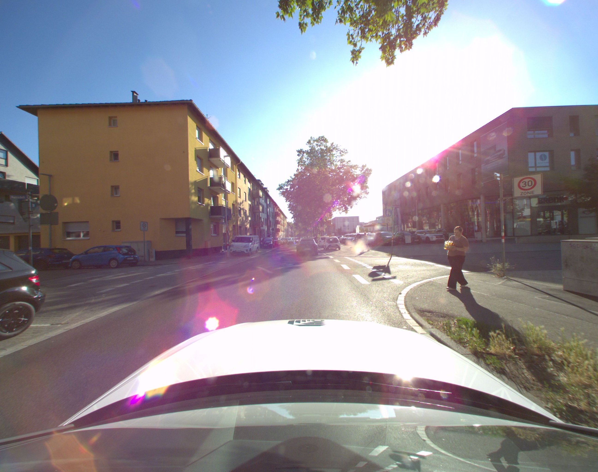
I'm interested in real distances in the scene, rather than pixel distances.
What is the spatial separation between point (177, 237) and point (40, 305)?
51.7 ft

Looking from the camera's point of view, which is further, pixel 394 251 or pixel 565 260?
pixel 394 251

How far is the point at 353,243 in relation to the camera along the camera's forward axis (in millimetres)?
32272

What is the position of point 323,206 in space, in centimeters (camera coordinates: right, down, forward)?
(307, -418, 3388)

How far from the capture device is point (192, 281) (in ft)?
28.0

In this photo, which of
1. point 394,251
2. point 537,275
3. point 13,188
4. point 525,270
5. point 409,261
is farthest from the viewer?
point 13,188

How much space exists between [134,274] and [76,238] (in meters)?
13.0

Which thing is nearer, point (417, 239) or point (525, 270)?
point (525, 270)

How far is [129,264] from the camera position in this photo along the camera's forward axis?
49.4 feet

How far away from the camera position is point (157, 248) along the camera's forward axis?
18045 millimetres

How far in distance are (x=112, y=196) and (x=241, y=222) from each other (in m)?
16.7

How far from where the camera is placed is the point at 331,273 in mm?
8700

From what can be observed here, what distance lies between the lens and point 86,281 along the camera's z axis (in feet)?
30.4

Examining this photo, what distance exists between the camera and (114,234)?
59.5ft

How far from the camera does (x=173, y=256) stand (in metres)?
18.7

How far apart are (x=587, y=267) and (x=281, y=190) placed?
114 feet

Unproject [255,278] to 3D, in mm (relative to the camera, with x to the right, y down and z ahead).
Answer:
(-1747, 1585, 8214)

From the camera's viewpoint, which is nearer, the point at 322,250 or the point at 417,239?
the point at 322,250

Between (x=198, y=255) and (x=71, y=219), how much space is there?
1016 centimetres

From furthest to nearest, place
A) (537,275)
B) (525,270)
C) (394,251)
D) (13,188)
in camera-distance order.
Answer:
(13,188)
(394,251)
(525,270)
(537,275)

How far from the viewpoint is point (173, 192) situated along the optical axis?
18.0 meters

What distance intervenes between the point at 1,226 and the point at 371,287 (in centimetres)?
4223

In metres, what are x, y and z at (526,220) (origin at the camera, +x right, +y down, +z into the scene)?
(26.35, -1.63, 26.43)
